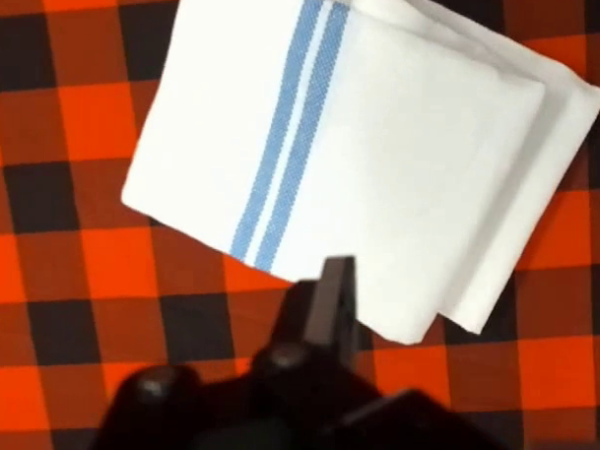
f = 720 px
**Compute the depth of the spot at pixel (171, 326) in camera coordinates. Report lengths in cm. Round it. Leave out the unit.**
44

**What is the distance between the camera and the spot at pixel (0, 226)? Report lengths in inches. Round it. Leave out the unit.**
18

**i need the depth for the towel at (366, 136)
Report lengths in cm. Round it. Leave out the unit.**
37

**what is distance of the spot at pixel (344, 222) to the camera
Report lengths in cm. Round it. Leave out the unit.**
38

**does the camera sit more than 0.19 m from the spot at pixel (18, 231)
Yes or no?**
yes

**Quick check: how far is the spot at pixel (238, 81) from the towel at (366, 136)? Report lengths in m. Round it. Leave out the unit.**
0.07

